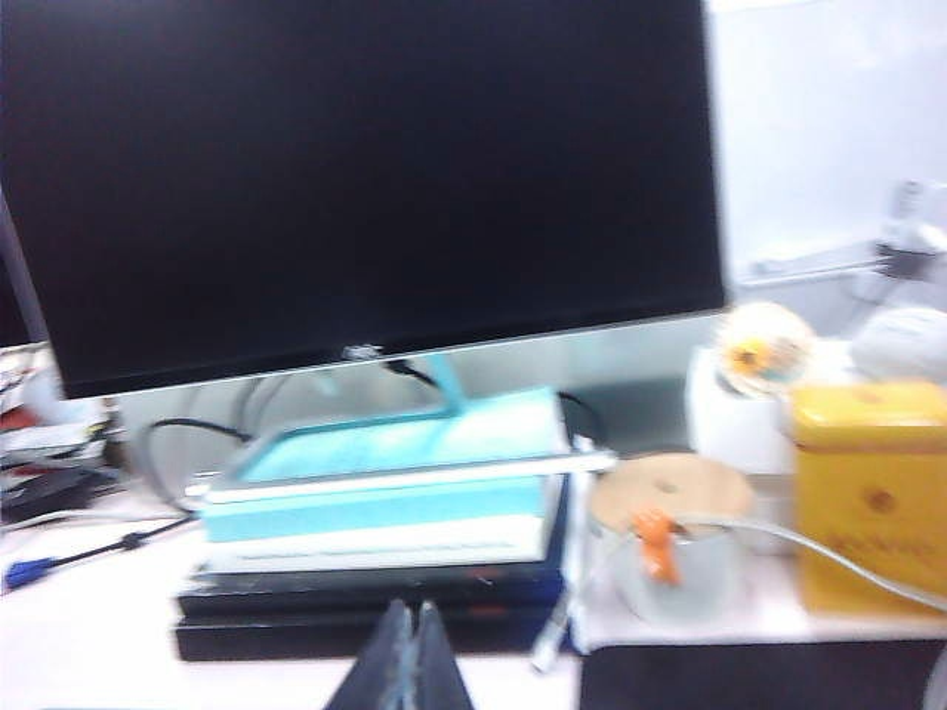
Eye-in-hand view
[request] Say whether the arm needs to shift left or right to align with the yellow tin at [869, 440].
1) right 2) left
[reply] 1
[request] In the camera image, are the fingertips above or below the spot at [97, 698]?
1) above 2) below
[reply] 1
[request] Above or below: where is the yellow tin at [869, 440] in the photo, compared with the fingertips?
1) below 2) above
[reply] 2
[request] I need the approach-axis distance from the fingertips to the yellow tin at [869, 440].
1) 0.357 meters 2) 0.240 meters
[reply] 2
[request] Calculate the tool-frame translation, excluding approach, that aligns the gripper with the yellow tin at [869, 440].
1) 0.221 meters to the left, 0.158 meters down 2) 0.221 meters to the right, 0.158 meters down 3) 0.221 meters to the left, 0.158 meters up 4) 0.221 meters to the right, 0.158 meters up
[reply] 2
